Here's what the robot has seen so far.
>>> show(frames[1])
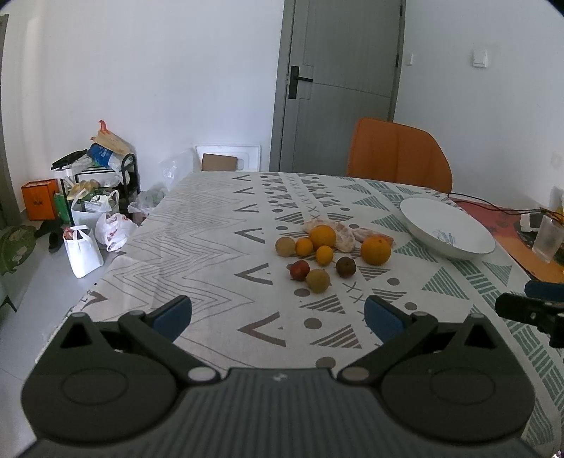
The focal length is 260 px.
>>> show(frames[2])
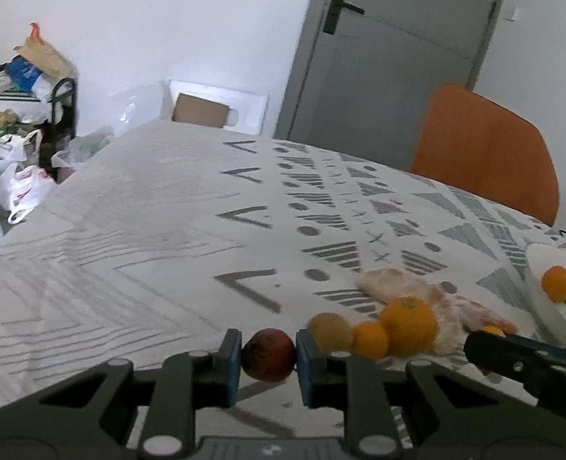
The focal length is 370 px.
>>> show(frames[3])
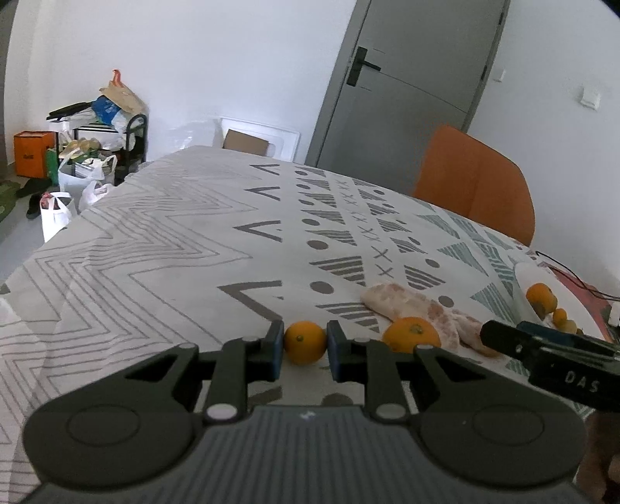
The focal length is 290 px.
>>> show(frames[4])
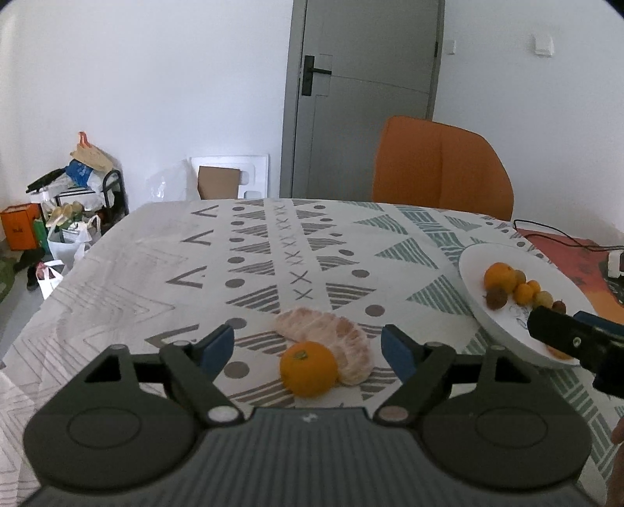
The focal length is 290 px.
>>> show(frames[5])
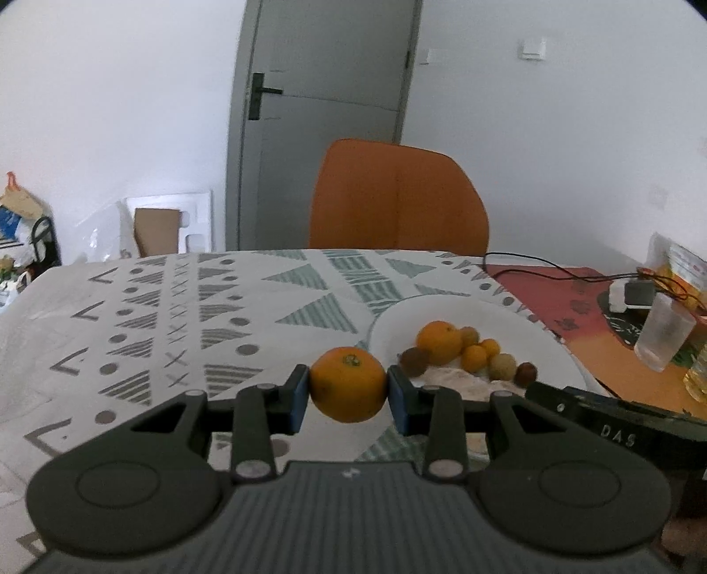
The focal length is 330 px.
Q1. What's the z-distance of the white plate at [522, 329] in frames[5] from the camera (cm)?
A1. Roughly 32.0 centimeters from the viewpoint.

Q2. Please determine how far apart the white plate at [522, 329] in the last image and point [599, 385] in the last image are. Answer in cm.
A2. approx 11.6 centimeters

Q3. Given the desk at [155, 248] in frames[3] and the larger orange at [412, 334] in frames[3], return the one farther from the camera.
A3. The desk is more distant.

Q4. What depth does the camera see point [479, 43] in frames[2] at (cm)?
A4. Close to 148.1 centimeters.

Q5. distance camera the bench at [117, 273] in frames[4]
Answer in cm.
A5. Looks like 27.7 centimeters.

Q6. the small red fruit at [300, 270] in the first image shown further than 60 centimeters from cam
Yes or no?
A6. No

